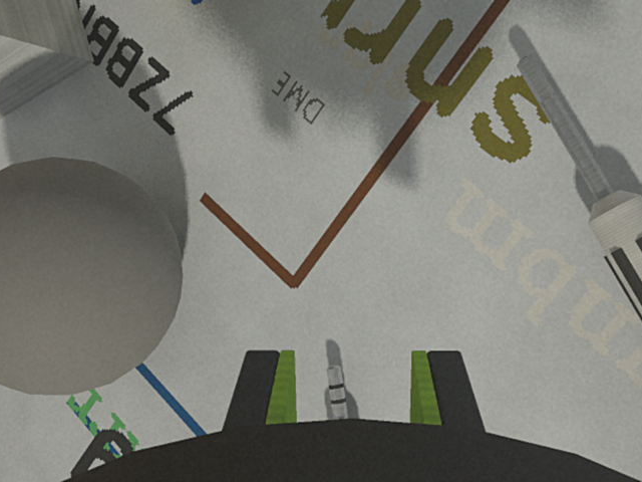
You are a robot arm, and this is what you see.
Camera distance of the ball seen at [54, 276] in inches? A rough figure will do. It's roughly 6 inches from the lens.
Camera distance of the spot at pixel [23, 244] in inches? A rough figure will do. It's roughly 6 inches from the lens.
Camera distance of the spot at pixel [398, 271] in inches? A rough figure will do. It's roughly 7 inches from the lens.
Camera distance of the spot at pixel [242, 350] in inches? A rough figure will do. It's roughly 7 inches from the lens.
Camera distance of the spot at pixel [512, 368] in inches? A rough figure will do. It's roughly 6 inches from the lens.
